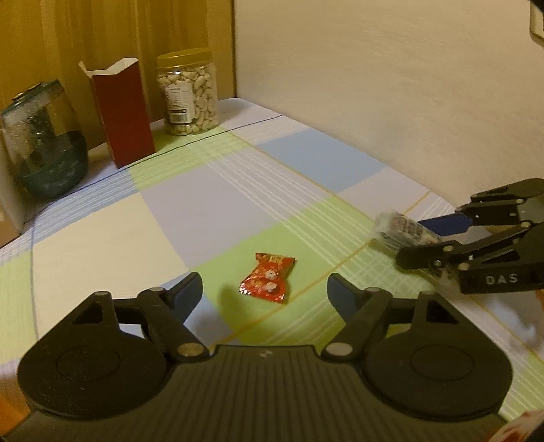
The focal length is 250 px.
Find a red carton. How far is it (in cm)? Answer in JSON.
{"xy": [118, 85], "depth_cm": 25.8}
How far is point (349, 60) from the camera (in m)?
0.298
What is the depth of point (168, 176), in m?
0.310
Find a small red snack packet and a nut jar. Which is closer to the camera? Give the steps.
Small red snack packet: pixel (265, 283), depth ≈ 18.2 cm
Nut jar: pixel (186, 74), depth ≈ 33.2 cm
Comparison: 18.2 < 33.2
Answer: small red snack packet
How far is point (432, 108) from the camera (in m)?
0.239
